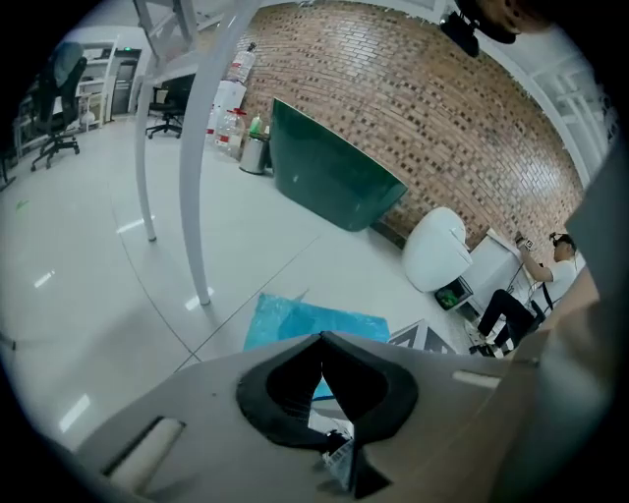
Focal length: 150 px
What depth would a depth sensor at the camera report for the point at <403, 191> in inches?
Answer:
~33.6 inches
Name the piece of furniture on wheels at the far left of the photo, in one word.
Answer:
Chair
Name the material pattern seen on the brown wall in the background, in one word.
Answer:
Brick
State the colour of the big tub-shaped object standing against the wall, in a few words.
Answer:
Dark green
